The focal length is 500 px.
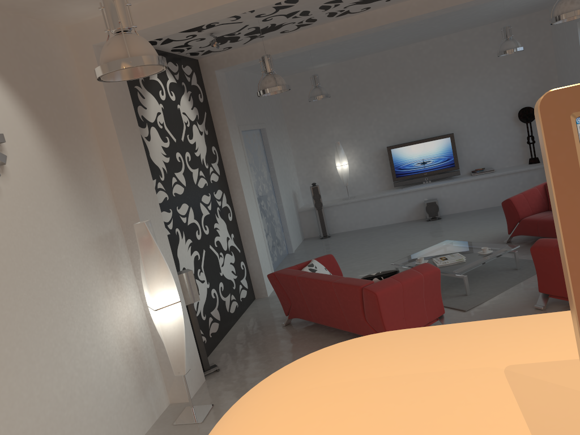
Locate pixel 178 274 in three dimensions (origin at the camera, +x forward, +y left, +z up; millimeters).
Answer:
(5003, 1109, -573)

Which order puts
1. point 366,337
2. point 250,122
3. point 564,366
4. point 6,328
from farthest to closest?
point 250,122 → point 6,328 → point 366,337 → point 564,366

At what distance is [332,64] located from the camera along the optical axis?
10.7 meters

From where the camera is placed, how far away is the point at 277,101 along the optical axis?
10743mm

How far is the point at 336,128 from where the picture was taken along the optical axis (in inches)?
430

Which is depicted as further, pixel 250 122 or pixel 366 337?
pixel 250 122

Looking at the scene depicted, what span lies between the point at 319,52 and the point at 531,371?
27.7 feet

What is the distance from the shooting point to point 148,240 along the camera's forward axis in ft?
13.6

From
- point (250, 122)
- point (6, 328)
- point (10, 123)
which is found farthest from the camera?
point (250, 122)

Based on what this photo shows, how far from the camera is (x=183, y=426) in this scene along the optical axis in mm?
4311

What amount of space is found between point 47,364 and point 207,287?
2.64 meters

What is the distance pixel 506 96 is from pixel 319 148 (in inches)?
155

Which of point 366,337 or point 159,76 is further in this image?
point 159,76

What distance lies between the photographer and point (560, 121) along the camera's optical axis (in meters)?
0.38

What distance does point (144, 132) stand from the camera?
5189mm

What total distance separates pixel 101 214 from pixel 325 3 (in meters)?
3.23

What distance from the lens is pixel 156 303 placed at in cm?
415

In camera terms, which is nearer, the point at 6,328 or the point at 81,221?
the point at 6,328

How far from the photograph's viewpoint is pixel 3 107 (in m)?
3.43

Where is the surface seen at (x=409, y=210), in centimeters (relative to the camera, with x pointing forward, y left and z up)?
(1034, -245, 15)

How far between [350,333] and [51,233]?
3196mm

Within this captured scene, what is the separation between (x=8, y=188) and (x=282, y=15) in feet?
11.4

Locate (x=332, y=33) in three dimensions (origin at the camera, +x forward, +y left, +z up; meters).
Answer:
(6.44, -0.54, 2.36)
